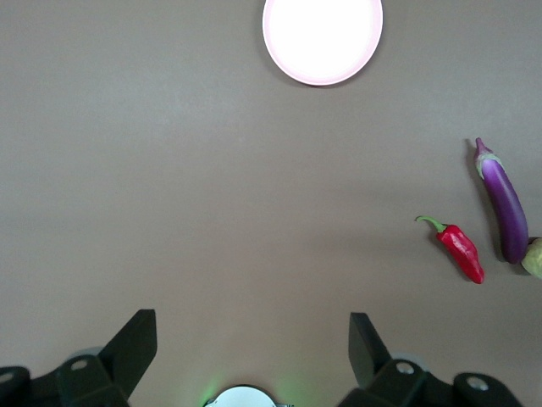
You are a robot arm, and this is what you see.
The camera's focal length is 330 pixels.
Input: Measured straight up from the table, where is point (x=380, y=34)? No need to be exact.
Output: It's 31 millimeters up.
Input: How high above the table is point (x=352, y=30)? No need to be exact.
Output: Its height is 16 millimeters.
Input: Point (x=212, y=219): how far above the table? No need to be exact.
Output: It's 0 millimeters up.
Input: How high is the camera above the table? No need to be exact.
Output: The camera is at 622 millimeters.
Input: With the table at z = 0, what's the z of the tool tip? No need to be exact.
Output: The tips are 475 millimeters up.
